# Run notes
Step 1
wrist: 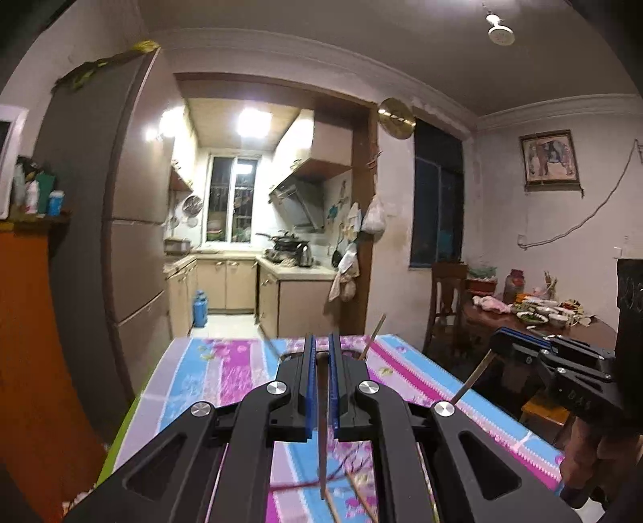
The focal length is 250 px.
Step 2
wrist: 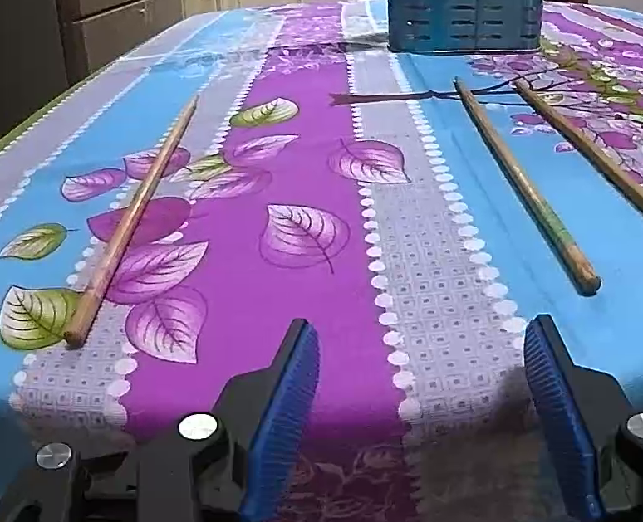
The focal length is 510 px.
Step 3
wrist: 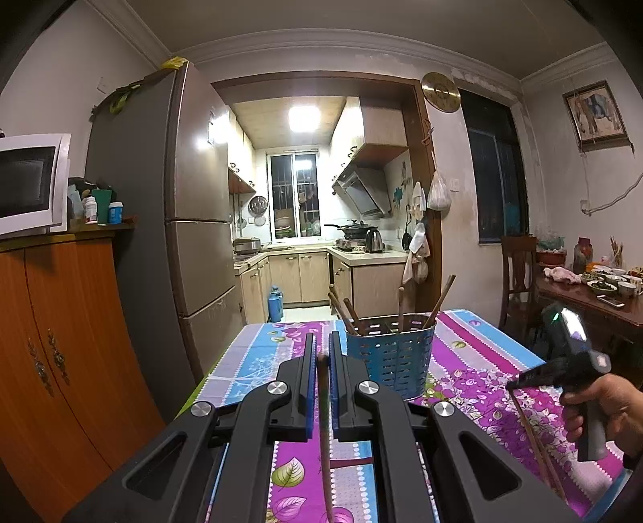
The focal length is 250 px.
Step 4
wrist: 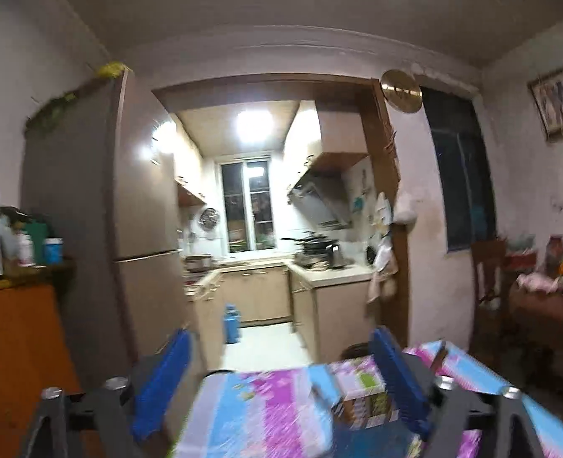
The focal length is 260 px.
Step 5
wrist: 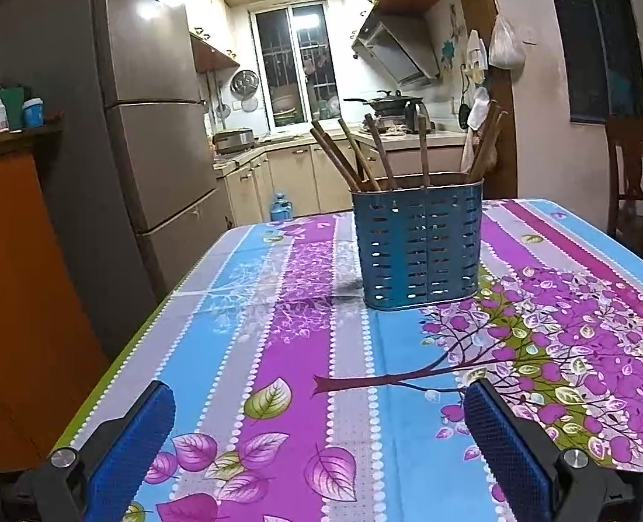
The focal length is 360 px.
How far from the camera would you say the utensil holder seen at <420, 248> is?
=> 38 cm
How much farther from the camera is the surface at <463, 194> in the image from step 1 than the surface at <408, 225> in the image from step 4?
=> 65 cm
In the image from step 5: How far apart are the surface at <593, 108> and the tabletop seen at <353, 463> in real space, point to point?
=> 208 cm
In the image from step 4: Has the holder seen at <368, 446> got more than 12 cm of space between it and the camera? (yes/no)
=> Yes
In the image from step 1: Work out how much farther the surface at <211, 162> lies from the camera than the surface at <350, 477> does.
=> 285 cm
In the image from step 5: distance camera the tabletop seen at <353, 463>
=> 23 cm
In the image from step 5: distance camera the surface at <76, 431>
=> 27 cm
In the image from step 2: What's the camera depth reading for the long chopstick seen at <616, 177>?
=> 20 cm
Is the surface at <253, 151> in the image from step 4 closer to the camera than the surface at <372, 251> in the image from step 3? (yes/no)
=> No
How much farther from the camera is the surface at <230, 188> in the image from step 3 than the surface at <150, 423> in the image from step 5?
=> 271 cm
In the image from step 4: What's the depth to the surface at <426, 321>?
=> 149 cm
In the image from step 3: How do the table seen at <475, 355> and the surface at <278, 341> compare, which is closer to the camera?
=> The table seen at <475, 355>
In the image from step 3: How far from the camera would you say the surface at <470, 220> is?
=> 151 cm
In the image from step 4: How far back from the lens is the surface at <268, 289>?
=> 308 cm
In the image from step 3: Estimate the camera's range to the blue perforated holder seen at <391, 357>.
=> 36 cm
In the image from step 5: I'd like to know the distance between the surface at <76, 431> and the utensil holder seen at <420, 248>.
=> 42 cm
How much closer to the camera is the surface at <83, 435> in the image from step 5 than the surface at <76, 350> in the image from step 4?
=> 37 cm
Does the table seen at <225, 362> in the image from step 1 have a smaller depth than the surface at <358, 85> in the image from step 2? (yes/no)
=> No
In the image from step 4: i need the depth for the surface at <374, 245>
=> 185 cm
